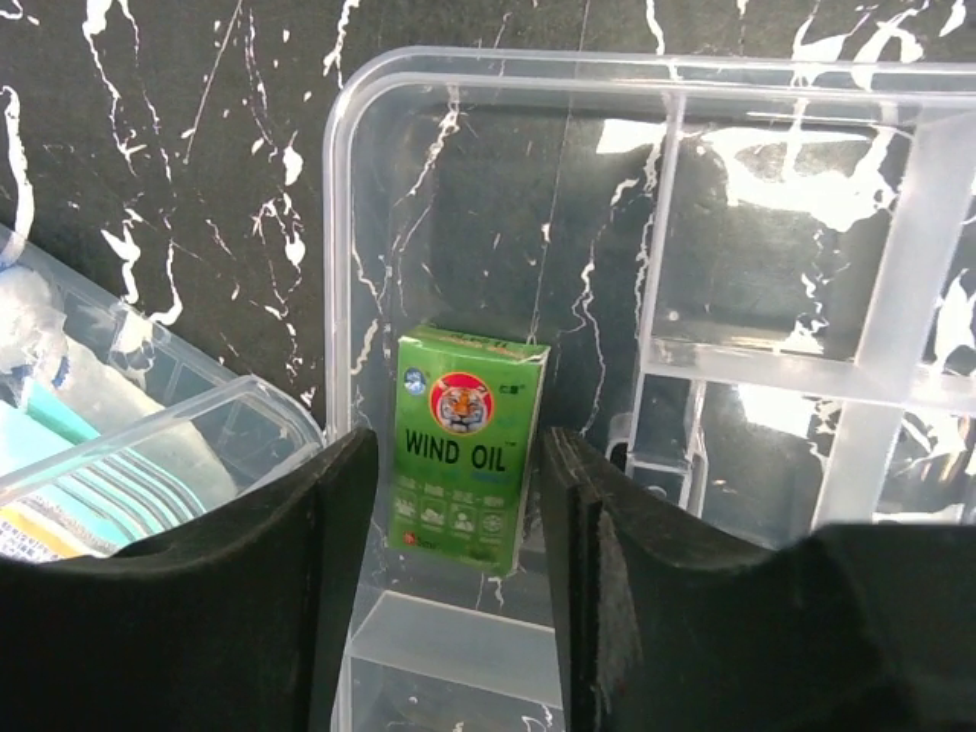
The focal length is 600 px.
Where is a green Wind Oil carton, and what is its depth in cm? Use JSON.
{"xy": [468, 389], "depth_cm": 13.5}
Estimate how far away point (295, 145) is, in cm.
15.5
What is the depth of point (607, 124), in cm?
13.5
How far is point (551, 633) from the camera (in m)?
0.175
